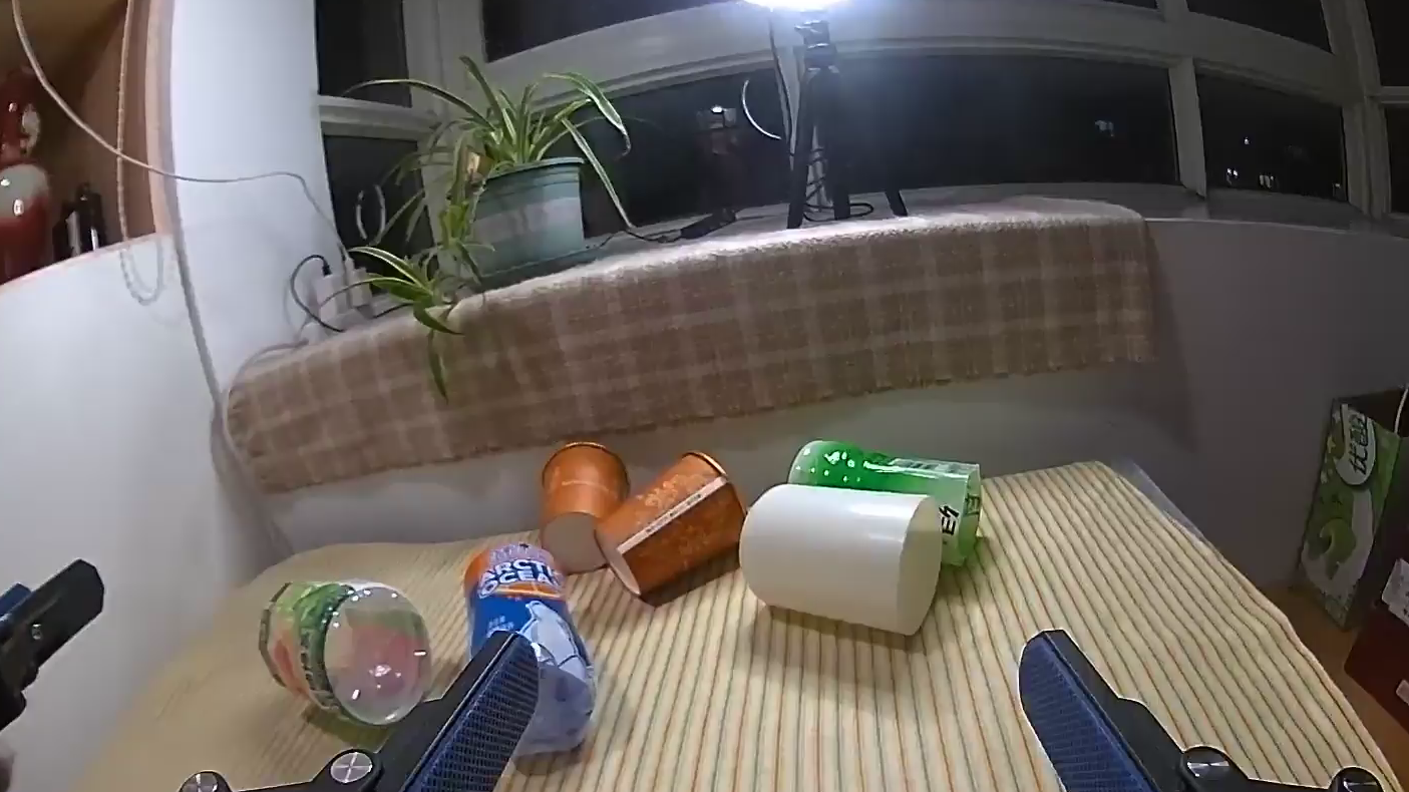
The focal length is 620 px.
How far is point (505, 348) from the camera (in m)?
0.472
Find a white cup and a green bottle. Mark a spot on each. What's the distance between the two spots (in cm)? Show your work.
White cup: at (837, 553), depth: about 30.5 cm
Green bottle: at (826, 462), depth: about 38.8 cm
Difference across the image: about 4.6 cm
Depth difference = 38.8 - 30.5 = 8.3 cm
Total distance = sqrt(difference across the image^2 + depth difference^2) = sqrt(4.6^2 + 8.3^2) = 9.5 cm
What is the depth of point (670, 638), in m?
0.348
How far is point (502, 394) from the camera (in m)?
0.487
